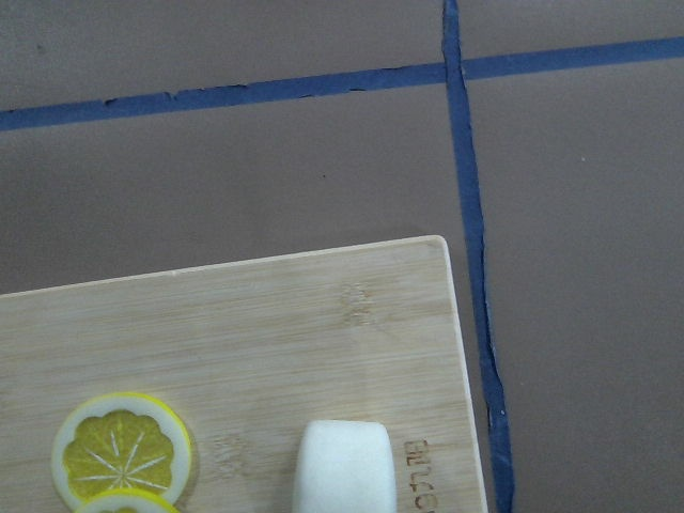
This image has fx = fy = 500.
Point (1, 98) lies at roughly 9.1 inches from the camera.
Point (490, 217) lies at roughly 8.8 inches from the camera.
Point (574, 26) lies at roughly 8.9 inches from the camera.
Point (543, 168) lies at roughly 8.8 inches from the camera.
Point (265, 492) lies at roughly 8.1 inches from the camera.
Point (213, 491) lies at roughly 8.1 inches from the camera.
